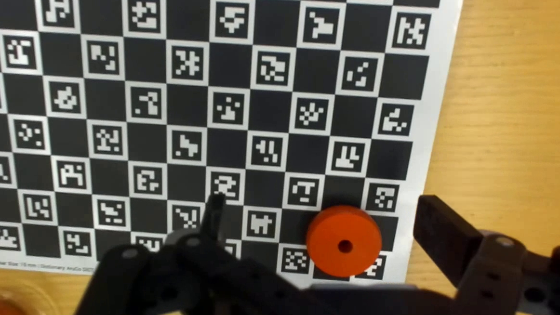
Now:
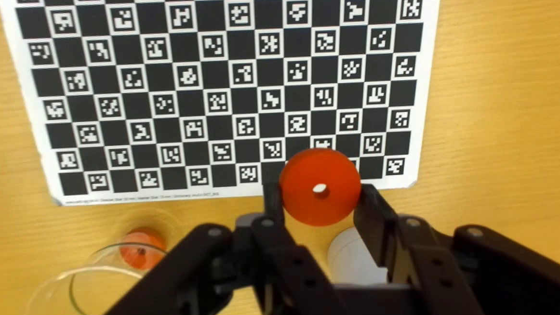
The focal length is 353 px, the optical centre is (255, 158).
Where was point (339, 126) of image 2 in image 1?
[287, 197]
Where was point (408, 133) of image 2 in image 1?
[394, 219]
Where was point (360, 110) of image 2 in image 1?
[321, 176]
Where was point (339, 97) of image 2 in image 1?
[289, 154]
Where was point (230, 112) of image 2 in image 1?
[125, 158]
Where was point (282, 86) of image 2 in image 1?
[204, 129]
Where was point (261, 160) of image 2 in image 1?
[169, 231]
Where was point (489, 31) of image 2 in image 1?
[532, 81]
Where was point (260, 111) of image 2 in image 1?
[169, 160]
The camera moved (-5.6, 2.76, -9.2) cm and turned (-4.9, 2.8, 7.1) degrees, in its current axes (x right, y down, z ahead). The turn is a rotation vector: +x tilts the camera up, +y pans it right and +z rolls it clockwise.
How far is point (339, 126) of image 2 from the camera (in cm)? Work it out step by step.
In image 1: (287, 197)
Lens distortion: small
With the camera's turn undone = (287, 197) rotated by (4.9, -2.8, -7.1) degrees = (272, 163)
Disparity in x = 272 - 339 = -67 px
Pixels from centre = 272 - 255 = 17 px
Depth = (focal length * move right - pixels from centre * move ahead) / disparity = (353 * (-5.6) - 17 * (-9.2)) / (-67) = (-1976.8 - (-156.4)) / (-67) = -1820.4 / (-67) = 27.2 cm
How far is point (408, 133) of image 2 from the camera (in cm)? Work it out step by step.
In image 1: (394, 219)
Lens distortion: small
With the camera's turn undone = (394, 219) rotated by (4.9, -2.8, -7.1) degrees = (378, 171)
Disparity in y = 171 - 133 = 38 px
Pixels from centre = 171 - 158 = 13 px
Depth = (focal length * move down - pixels from centre * move ahead) / disparity = (353 * 2.76 - 13 * (-9.2)) / 38 = (974.28 - (-119.6)) / 38 = 1093.88 / 38 = 28.8 cm
